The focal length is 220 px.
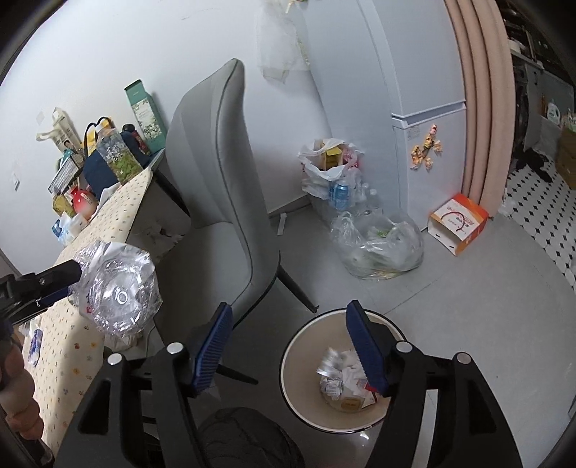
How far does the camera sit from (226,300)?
0.502 metres

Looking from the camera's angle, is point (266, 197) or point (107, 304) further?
point (266, 197)

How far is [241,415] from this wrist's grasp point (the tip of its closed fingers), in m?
0.312

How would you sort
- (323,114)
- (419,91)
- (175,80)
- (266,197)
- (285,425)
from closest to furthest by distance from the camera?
(419,91)
(285,425)
(175,80)
(323,114)
(266,197)

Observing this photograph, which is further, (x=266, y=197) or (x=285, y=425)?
(x=266, y=197)

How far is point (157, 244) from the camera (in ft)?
3.792

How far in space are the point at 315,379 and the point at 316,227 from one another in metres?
0.833

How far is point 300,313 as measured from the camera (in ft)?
2.958

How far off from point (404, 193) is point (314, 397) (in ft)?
2.480

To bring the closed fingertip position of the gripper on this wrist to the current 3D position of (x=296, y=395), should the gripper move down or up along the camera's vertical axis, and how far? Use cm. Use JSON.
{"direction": "down", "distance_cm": 25.6}

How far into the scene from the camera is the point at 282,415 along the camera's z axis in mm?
638

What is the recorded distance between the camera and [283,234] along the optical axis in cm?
125.0

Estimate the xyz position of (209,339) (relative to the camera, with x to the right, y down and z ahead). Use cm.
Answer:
(-3.2, 3.8, 8.2)

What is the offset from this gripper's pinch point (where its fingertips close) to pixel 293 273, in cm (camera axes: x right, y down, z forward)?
(2.7, 9.0, 91.6)

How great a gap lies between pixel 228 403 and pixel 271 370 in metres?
0.242

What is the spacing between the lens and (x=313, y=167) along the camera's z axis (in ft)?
2.846

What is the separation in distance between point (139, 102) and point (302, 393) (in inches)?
45.29

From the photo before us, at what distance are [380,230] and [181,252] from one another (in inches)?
28.44

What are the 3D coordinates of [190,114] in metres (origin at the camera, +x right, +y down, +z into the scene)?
(-0.291, -0.394, 0.525)

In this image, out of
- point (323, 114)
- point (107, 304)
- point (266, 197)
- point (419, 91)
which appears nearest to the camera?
point (107, 304)

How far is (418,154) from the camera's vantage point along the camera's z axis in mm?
621

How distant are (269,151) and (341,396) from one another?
108.8 centimetres

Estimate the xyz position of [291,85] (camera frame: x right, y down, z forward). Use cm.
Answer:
(1.8, -76.9, 84.7)

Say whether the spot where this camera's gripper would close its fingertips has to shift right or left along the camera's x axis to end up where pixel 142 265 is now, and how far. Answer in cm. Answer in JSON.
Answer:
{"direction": "left", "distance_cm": 11.1}

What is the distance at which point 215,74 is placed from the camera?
1.443ft

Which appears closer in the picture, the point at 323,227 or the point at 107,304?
the point at 107,304

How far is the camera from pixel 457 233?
72.8cm
